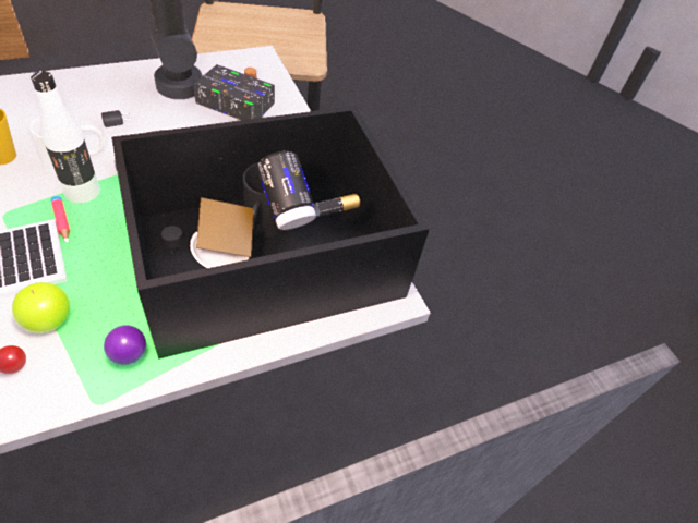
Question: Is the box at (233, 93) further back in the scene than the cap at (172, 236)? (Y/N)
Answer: Y

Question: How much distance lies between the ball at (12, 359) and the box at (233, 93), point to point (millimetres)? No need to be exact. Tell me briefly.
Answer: It's about 664 mm.

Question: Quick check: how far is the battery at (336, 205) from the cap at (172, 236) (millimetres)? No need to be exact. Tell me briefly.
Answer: Just about 284 mm.

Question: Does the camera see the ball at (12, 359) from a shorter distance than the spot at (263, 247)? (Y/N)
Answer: Y

